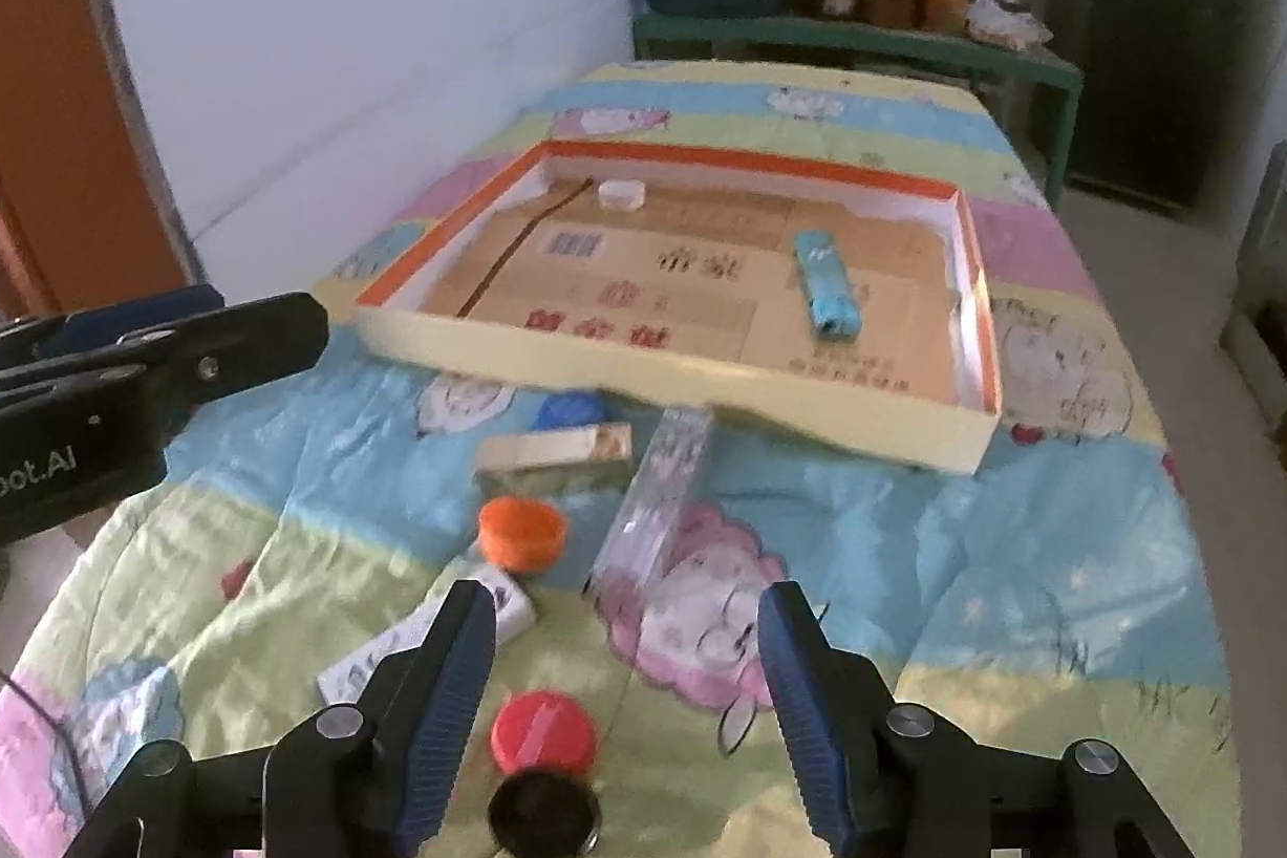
Query: Is the 1.8 centimetres opening of the gripper too small for the orange lid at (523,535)?
Result: yes
Query: From the cap at (540,729), is the orange lid down or up in the frame?
Result: up
